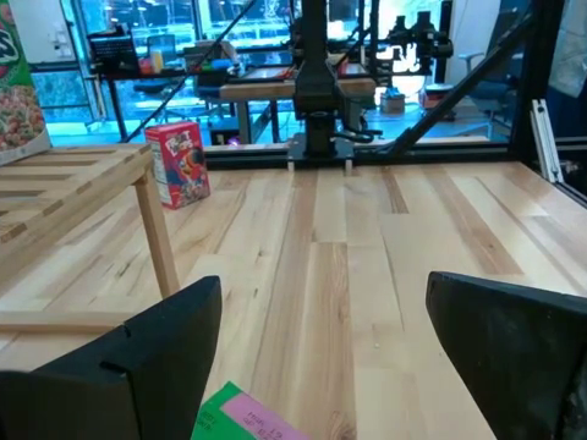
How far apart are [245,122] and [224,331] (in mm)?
2074

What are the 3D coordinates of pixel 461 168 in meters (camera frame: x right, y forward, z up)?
(0.304, 0.722, 0.094)

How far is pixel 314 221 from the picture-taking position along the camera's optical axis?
0.550 metres

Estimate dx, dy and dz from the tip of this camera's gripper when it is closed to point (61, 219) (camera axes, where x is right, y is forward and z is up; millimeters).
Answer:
(-126, 88, 21)

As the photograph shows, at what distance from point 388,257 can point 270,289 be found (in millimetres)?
142

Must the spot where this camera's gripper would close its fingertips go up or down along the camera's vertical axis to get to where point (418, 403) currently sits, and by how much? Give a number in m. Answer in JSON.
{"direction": "down", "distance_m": 0.109}

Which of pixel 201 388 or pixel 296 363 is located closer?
pixel 201 388

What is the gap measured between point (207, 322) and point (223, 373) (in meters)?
0.242

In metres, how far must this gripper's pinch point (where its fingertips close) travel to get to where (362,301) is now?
0.287

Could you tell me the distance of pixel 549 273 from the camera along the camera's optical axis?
0.412 m

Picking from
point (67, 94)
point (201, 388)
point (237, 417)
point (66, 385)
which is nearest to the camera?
point (66, 385)

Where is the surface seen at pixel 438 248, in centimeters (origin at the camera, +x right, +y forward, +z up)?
(17.0, 46.7, -3.4)

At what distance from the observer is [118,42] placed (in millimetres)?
3779

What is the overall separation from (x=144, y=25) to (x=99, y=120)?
4.260 feet

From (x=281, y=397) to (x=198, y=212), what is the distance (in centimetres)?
37.1

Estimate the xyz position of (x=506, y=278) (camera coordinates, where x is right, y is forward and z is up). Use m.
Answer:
(0.218, 0.406, -0.059)

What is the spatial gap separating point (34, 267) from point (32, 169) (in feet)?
0.953

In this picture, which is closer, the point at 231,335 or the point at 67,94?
the point at 231,335

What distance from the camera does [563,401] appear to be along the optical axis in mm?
61

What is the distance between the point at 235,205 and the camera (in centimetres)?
61.5

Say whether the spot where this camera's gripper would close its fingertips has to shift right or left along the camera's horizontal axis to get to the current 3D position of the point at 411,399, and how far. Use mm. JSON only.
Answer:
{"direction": "right", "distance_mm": 76}

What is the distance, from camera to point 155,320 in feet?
0.248

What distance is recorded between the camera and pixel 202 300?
0.089 metres

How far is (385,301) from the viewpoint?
38.2 cm

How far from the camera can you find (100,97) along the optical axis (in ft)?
14.325

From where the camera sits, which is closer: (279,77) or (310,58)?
(310,58)

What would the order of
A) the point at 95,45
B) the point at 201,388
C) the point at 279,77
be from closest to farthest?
the point at 201,388 → the point at 279,77 → the point at 95,45
